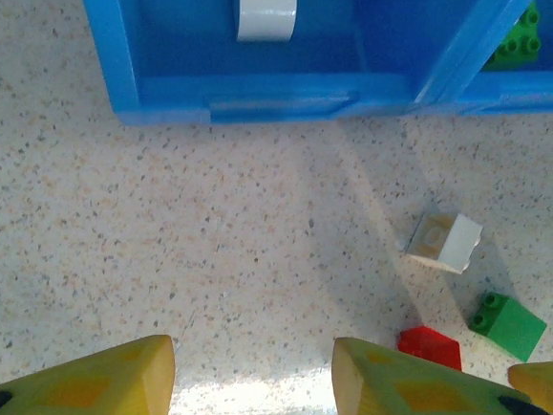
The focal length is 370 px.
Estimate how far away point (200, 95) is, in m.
0.164
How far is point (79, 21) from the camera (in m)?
0.203
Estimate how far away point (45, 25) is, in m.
0.200
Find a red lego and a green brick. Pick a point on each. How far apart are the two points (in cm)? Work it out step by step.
Red lego: pixel (422, 342), depth ≈ 23.0 cm
Green brick: pixel (502, 320), depth ≈ 24.3 cm
Difference in the image plane ≈ 6.0 cm
Depth difference = 24.3 − 23.0 = 1.3 cm
Distance = √(difference in the image plane² + depth difference²) = √(6.0² + 1.3²) = 6.1 cm
